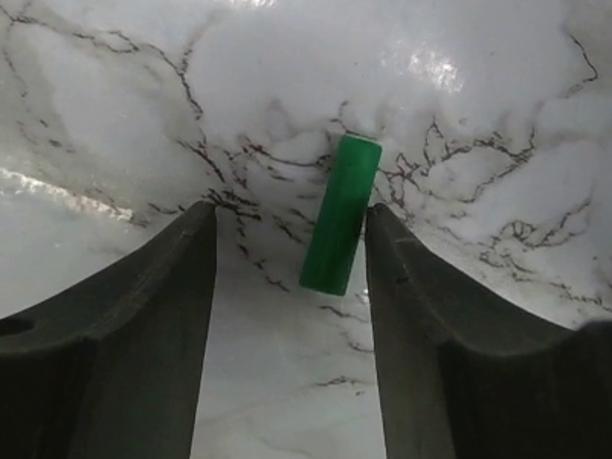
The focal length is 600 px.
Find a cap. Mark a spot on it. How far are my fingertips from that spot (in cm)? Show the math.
Where the fingertips would meet: at (291, 218), depth ≈ 14.9 cm
Cap: at (341, 212), depth ≈ 15.0 cm
Ahead = object depth − fingertip depth = 15.0 − 14.9 = 0.1 cm
Right of the fingertips ≈ 1.2 cm
Down from the fingertips ≈ -0.1 cm
Straight-line distance = √(ahead² + right² + down²) = √(0.1² + 1.2² + (-0.1)²) = 1.2 cm
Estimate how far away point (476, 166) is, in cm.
16.2
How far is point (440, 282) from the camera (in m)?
0.094
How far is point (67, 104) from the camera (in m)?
0.144
